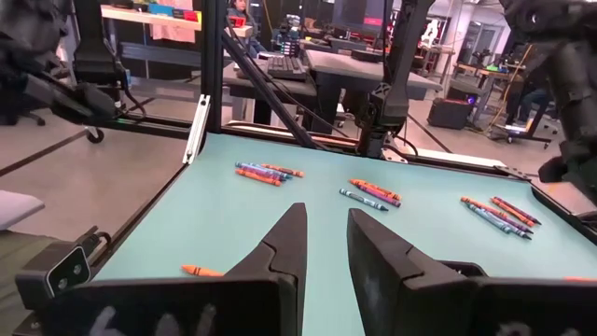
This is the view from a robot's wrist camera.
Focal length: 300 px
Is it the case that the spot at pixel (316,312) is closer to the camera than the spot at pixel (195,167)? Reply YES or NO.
YES

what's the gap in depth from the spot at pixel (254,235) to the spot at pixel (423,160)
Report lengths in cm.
around 31.7 cm

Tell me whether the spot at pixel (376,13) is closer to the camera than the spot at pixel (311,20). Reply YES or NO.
YES

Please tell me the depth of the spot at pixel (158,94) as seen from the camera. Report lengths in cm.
around 312.3 cm

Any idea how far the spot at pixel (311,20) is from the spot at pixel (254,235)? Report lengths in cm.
around 415.6 cm

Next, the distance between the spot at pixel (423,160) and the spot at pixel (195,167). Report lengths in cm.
around 51.8 cm

